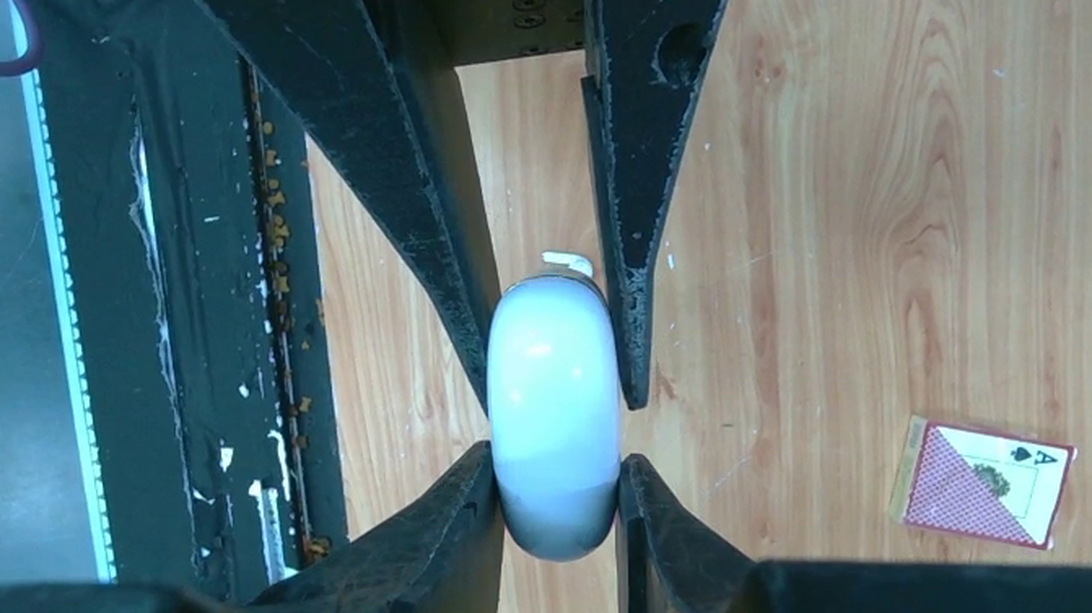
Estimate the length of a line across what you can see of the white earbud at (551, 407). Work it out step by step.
Real size ≈ 2.3 cm
Opposite edges: (489, 407), (620, 407)
Apparent size = 620 − 489 = 131 px
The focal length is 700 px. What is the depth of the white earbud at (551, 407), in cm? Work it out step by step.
Distance = focal length × real size ÷ apparent size = 700 × 2.3 ÷ 131 = 12.3 cm
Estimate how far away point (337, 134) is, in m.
0.100
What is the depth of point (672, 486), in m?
0.436
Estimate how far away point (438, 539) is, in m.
0.095
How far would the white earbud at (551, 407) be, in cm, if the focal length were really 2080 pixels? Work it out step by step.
Distance = focal length × real size ÷ apparent size = 2080 × 2.3 ÷ 131 = 36.5 cm
